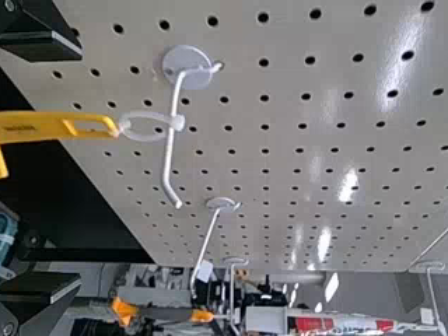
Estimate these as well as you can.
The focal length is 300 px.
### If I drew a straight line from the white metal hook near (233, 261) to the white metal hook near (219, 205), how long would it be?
17.4 centimeters

